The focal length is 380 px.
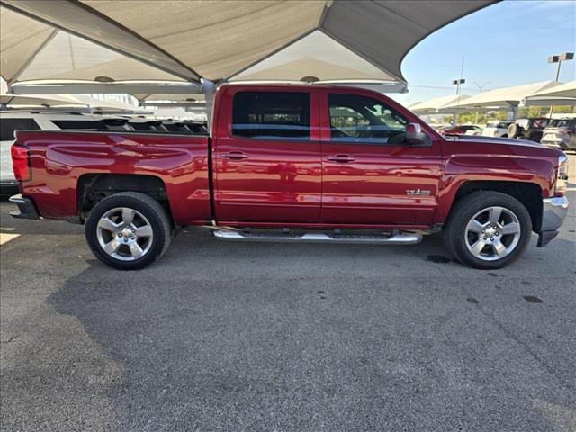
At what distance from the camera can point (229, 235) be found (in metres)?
4.15

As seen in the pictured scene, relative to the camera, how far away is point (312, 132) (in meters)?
4.05

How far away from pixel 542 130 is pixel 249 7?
60.6ft

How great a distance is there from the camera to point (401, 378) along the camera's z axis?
2508 millimetres

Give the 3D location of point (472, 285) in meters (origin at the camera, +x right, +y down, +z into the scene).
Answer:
(1.90, 0.72, 3.89)

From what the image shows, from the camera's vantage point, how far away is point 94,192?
4340mm

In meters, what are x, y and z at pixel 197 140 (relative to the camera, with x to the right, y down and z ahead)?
(-0.96, -0.80, 4.00)

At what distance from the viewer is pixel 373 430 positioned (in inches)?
82.4

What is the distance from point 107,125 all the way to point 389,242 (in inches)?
209

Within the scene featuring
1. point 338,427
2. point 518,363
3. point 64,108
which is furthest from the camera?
point 64,108

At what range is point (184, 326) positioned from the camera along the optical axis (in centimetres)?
313

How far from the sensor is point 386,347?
284cm

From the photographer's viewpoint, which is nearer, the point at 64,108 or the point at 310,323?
the point at 310,323

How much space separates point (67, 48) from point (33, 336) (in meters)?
12.4

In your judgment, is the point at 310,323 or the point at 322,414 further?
the point at 310,323

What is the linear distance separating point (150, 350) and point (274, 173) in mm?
2090

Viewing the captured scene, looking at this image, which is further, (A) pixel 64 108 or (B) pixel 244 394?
(A) pixel 64 108

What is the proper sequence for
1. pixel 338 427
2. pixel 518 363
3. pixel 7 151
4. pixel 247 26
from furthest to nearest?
pixel 247 26 > pixel 7 151 > pixel 518 363 > pixel 338 427

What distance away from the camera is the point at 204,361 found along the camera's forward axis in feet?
8.81

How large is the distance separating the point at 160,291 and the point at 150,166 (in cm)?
133

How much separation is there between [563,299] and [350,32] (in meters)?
10.2

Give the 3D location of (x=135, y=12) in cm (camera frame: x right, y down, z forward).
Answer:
(-244, -326, 602)

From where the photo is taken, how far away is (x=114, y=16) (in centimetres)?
605
